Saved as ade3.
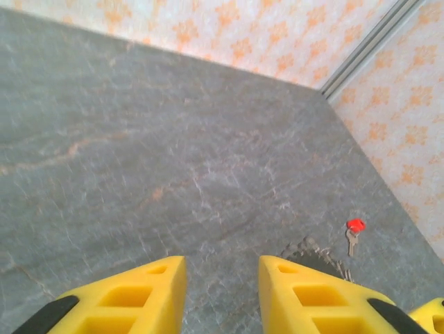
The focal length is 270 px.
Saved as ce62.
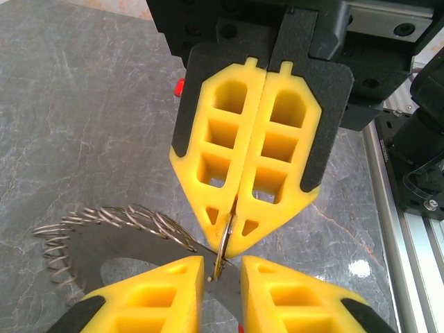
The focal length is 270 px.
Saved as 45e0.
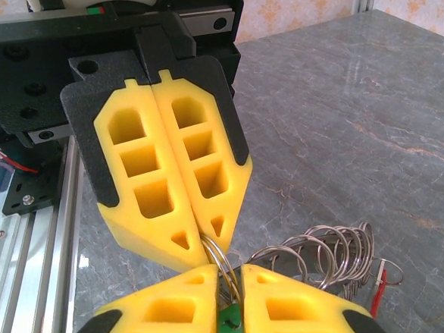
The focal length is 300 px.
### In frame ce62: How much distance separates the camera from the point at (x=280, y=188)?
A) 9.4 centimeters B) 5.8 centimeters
A

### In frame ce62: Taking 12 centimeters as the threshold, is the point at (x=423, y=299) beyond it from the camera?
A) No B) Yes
B

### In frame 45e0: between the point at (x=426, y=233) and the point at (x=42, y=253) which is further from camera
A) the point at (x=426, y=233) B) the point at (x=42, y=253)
B

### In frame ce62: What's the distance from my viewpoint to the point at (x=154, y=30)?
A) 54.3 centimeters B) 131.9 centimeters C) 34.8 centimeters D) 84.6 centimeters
A

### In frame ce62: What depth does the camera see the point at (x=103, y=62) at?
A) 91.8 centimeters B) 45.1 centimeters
B

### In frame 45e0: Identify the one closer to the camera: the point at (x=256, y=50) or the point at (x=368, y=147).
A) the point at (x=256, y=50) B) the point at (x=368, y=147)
B

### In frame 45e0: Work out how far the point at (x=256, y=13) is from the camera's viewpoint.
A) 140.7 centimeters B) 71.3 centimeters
B

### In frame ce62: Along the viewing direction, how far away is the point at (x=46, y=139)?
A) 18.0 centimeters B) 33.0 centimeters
B

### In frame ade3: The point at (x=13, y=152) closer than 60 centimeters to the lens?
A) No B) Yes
B

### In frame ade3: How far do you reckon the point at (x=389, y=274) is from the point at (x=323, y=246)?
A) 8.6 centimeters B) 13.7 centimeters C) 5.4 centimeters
B

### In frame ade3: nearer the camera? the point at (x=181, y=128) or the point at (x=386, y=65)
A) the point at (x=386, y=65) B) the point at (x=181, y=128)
B

